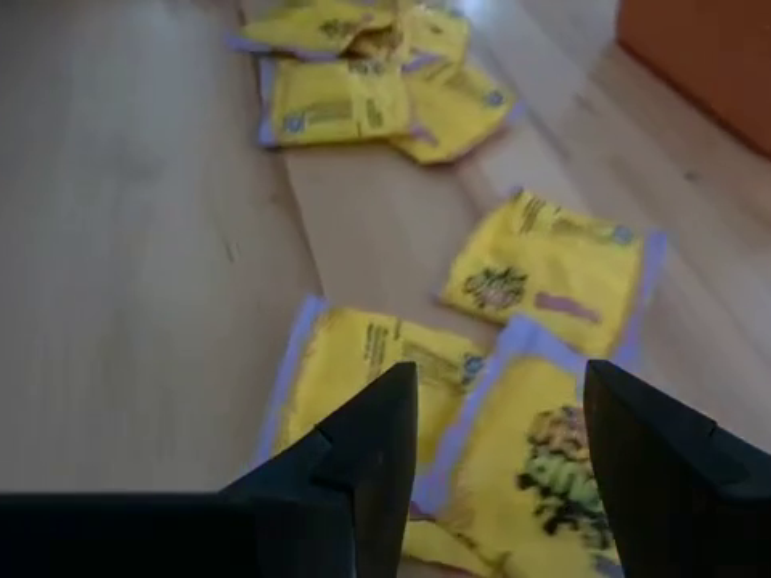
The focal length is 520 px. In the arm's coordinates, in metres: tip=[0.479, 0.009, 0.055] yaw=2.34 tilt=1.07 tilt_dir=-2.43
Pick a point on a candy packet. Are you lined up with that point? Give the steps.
Candy packet: at (347, 342)
Where the gripper would land if lowered straight down: (458, 470)
Gap right in the image ≈ -0.035 m
Gap up in the image ≈ 0.044 m
Image right, in the arm's axes = (cos(yaw), sin(yaw)) = (cos(2.34), sin(2.34)) = (-0.696, 0.718)
Image up, in the arm's axes = (-sin(yaw), cos(yaw)) = (-0.718, -0.696)
Move = gap right · image right + gap up · image up = -0.035 · (-0.696, 0.718) + 0.044 · (-0.718, -0.696) = (-0.007, -0.056) m
Target = tip + move = (0.479, 0.009) + (-0.007, -0.056) = (0.472, -0.047) m
Distance to move = √((-0.007)² + (-0.056)²) = 0.056 m
Lined up (within 0.02 m)? 0.056 ≥ 0.02, so no
